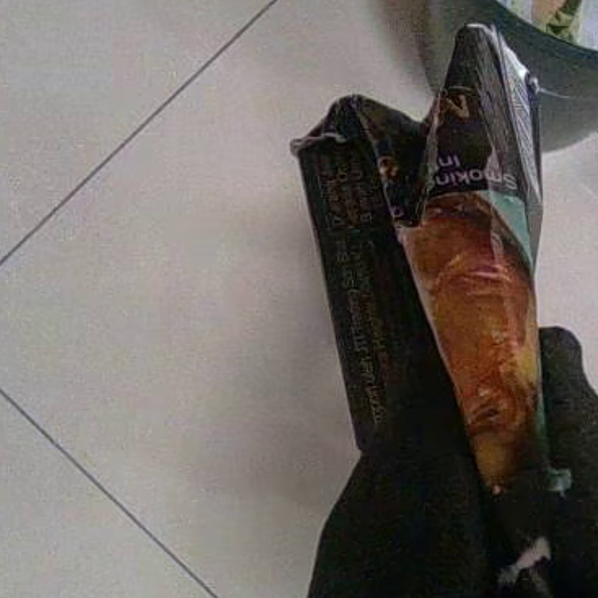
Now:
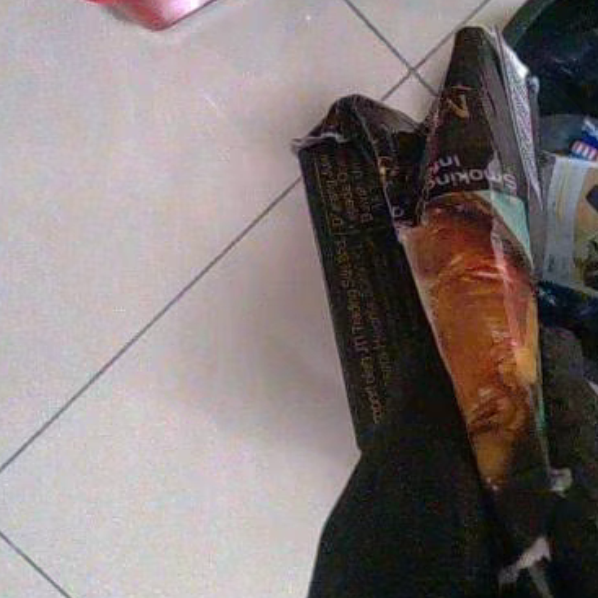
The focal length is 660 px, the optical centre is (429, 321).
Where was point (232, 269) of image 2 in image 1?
[203, 94]
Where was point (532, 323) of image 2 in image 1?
on the gripper
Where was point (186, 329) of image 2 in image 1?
[157, 153]
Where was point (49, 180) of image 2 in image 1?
[23, 7]
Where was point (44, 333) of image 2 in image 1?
[16, 157]
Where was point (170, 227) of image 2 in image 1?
[142, 53]
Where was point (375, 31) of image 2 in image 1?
out of view
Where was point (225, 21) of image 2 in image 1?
out of view
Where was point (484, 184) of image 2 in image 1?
on the gripper
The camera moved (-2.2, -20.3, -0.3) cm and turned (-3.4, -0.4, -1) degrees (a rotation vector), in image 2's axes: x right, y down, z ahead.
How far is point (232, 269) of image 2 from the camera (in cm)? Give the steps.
Same point in image 1: (203, 94)
Lens distortion: small
Without the rotation = (203, 94) rotated by (3.4, 0.4, 1) degrees = (207, 46)
Shift in y = 46 - 269 = -223 px
Pixels from centre = 46 - 321 = -275 px
Depth = (focal length * move down - pixels from centre * move ahead) / shift = (660 * (-20.3) - (-275) * (-0.3)) / (-223) = (-13398 - 82.5) / (-223) = -13480.5 / (-223) = 60.5 cm
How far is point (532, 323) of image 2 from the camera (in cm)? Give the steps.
Same point in image 1: it moves with the camera, so can't triangulate
Depth: about 7.3 cm
